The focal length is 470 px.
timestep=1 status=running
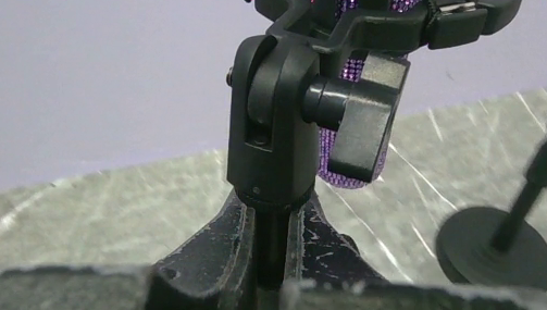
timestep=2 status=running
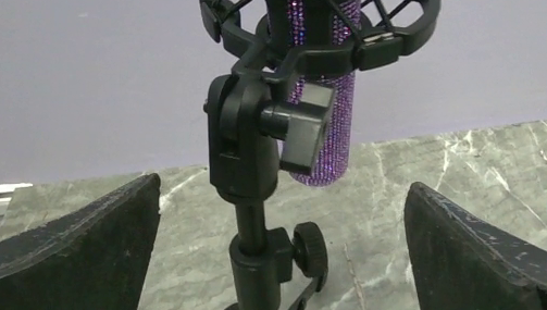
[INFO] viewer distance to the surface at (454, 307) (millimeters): 101
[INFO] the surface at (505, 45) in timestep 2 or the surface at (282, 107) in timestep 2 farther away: surface at (505, 45) in timestep 2
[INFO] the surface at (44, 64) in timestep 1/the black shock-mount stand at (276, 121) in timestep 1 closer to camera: black shock-mount stand at (276, 121) in timestep 1
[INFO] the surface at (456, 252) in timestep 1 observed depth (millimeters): 424
